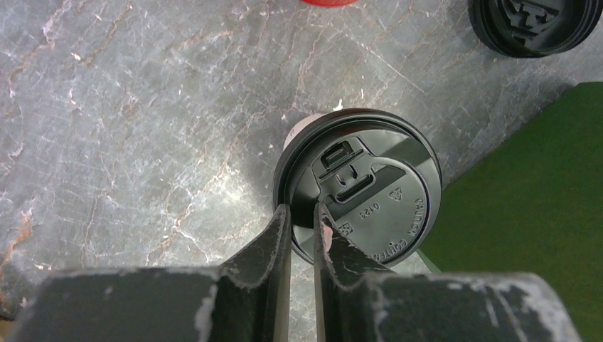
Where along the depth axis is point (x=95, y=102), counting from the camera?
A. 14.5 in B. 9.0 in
B

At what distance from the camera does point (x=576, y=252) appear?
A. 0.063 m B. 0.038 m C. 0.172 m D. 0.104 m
C

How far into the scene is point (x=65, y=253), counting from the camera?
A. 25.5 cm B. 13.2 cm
A

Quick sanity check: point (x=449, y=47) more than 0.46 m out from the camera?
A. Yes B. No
B

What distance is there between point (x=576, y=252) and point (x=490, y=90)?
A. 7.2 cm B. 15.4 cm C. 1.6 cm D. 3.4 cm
B

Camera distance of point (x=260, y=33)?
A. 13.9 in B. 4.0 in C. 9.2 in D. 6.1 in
C

